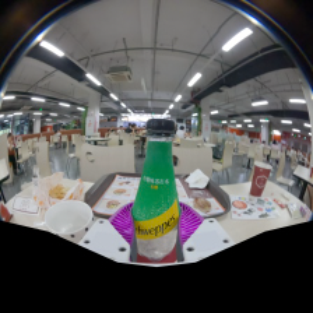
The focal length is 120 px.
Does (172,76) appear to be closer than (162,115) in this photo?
Yes

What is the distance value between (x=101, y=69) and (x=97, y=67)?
0.215m

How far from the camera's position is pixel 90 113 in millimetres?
6082

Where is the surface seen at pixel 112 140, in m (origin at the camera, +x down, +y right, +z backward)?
(-0.454, -1.320, -3.418)

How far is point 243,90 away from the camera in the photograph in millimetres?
4189

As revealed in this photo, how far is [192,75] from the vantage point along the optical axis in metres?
4.088

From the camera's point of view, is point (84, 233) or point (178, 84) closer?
point (84, 233)

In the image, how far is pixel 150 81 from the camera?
16.570 ft

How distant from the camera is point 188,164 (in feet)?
2.474

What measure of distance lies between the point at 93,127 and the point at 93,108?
118.5 cm

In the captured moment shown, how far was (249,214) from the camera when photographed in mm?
244

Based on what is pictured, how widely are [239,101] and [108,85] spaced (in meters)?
7.362

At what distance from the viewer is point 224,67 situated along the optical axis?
3.038 metres

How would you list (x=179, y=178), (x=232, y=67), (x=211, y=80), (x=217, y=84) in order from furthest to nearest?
(x=211, y=80) → (x=217, y=84) → (x=232, y=67) → (x=179, y=178)

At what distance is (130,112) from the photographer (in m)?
7.179

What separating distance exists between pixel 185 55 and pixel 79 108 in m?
6.741

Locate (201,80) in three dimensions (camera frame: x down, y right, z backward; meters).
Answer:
(-3.473, 2.053, -4.549)
